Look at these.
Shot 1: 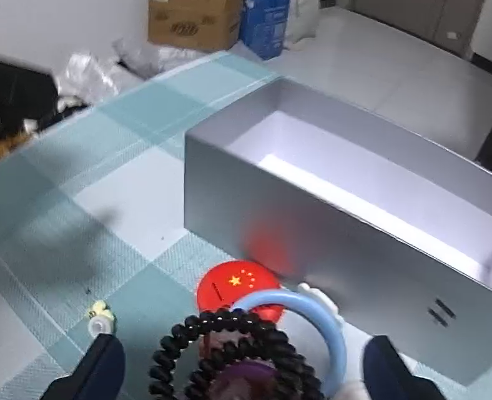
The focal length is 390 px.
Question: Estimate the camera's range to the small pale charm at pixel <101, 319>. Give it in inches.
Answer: 6.2 inches

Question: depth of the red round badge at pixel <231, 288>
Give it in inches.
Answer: 7.2 inches

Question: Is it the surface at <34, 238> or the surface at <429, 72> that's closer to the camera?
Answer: The surface at <34, 238>

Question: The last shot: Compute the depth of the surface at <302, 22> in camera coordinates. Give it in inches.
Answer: 59.4 inches

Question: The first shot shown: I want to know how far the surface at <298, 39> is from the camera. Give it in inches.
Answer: 62.3 inches

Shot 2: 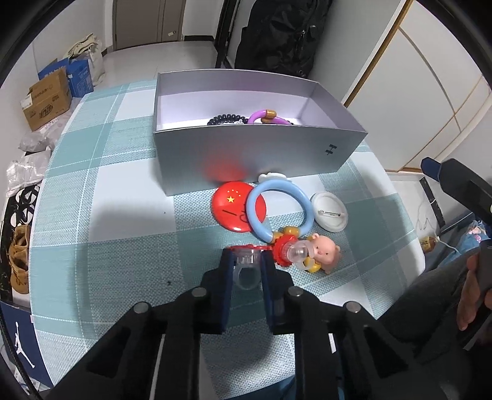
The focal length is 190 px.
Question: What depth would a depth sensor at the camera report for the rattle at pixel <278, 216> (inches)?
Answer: 6.0 inches

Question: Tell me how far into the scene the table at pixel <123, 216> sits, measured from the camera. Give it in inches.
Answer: 4.8 inches

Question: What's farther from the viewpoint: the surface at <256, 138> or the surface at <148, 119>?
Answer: The surface at <148, 119>

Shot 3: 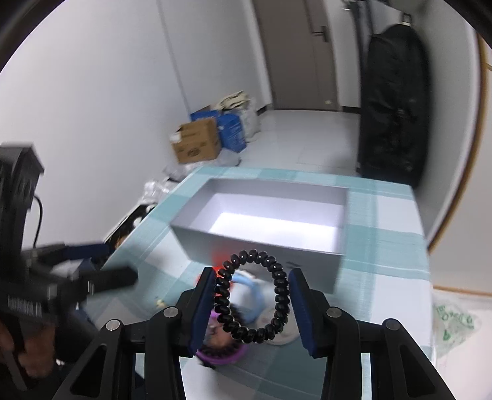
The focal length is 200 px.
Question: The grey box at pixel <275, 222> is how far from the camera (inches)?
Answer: 10.6 inches

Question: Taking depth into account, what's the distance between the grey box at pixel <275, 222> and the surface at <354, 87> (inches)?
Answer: 93.0 inches

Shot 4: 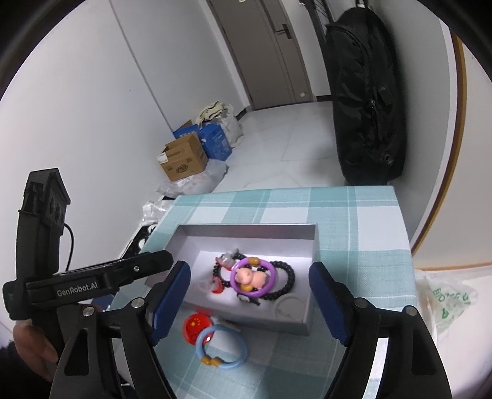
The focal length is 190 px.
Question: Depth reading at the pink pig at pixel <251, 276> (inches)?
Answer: 7.8 inches

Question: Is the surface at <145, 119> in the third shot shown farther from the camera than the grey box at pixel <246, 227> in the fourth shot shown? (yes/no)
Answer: Yes

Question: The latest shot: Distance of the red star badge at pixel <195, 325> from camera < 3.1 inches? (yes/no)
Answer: No

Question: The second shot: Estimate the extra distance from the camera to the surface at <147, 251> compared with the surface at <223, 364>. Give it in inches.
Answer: 1.0 inches

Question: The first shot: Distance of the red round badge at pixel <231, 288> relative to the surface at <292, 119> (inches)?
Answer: 4.9 inches

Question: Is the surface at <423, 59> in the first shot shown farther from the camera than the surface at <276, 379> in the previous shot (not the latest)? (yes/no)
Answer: Yes

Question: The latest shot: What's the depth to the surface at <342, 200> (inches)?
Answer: 10.3 inches

